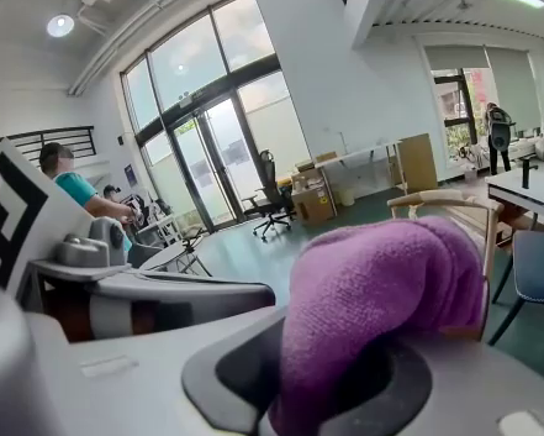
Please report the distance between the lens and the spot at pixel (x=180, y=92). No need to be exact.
around 3.2 m
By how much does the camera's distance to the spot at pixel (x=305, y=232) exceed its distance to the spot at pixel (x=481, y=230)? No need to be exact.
around 1.4 m
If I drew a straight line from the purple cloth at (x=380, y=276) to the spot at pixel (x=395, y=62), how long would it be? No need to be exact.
around 3.6 m
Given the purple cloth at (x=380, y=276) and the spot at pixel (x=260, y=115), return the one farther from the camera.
the spot at pixel (x=260, y=115)
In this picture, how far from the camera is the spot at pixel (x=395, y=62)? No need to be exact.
around 2.0 m
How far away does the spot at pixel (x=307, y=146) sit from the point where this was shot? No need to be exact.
around 2.8 m
